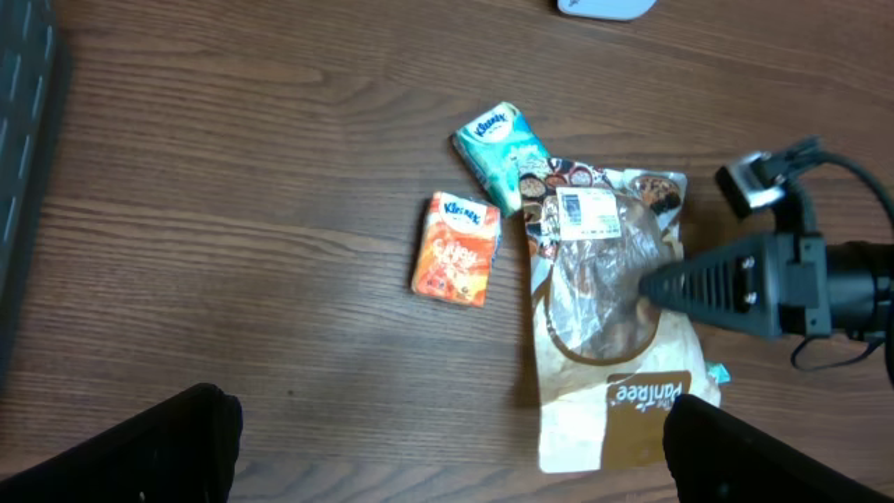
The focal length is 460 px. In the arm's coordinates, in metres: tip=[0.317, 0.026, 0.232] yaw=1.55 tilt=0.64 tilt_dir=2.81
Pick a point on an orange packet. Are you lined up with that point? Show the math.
Orange packet: pixel (461, 235)
Spot straight below the gripper: (373, 348)
Offset right in the image ≈ 0.057 m
Offset up in the image ≈ 0.079 m
Image right, in the arm's axes = (cos(yaw), sin(yaw)) = (cos(1.55), sin(1.55)) = (0.021, 1.000)
Image up, in the arm's axes = (-sin(yaw), cos(yaw)) = (-1.000, 0.021)
Move = offset right * image right + offset up * image up = 0.057 * (0.021, 1.000) + 0.079 * (-1.000, 0.021) = (-0.078, 0.059) m
Goal = tip + move = (0.317, 0.026) + (-0.078, 0.059) = (0.239, 0.085) m
Length of the move = sqrt((-0.078)^2 + 0.059^2) = 0.098 m
Lined up (within 0.02 m)? 0.098 >= 0.02, so no
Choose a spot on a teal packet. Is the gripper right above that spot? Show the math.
Teal packet: pixel (497, 144)
Spot straight below the gripper: (373, 348)
Offset right in the image ≈ 0.085 m
Offset up in the image ≈ 0.150 m
Image right, in the arm's axes = (cos(yaw), sin(yaw)) = (cos(1.55), sin(1.55)) = (0.021, 1.000)
Image up, in the arm's axes = (-sin(yaw), cos(yaw)) = (-1.000, 0.021)
Move = offset right * image right + offset up * image up = 0.085 * (0.021, 1.000) + 0.150 * (-1.000, 0.021) = (-0.148, 0.088) m
Goal = tip + move = (0.317, 0.026) + (-0.148, 0.088) = (0.169, 0.114) m
Length of the move = sqrt((-0.148)^2 + 0.088^2) = 0.172 m
Lined up (within 0.02 m)? 0.172 >= 0.02, so no
